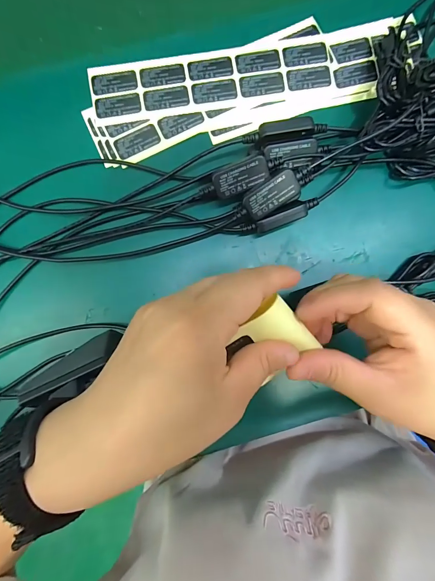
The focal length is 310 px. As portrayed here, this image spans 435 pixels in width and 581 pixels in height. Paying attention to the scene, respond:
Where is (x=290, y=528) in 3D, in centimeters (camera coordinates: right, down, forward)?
(3.9, 12.8, 16.5)

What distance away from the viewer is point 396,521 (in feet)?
0.514

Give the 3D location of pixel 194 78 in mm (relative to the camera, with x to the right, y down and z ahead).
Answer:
(-19, -179, 257)

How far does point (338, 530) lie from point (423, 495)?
51 millimetres

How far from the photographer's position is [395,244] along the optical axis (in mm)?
264

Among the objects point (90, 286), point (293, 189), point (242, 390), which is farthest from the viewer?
point (90, 286)

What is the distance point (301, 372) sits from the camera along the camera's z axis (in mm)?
167

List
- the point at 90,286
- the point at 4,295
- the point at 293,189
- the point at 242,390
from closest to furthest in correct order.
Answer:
the point at 242,390, the point at 293,189, the point at 4,295, the point at 90,286

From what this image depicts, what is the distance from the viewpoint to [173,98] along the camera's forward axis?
0.841 feet

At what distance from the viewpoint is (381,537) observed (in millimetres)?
153

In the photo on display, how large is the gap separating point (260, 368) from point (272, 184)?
5.43 inches

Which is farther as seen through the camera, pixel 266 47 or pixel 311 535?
pixel 266 47

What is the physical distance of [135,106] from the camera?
255 millimetres

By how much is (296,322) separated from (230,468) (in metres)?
0.140

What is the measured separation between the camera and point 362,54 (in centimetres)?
26.2

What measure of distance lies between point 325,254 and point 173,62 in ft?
0.686

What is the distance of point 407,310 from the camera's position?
0.146 metres

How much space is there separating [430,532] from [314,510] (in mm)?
57

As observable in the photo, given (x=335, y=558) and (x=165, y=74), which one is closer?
(x=335, y=558)

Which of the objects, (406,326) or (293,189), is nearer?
(406,326)

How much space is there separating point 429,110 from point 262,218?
0.480 feet

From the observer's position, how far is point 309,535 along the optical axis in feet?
0.536

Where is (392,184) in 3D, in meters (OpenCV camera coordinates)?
(0.154, -0.093, 0.269)
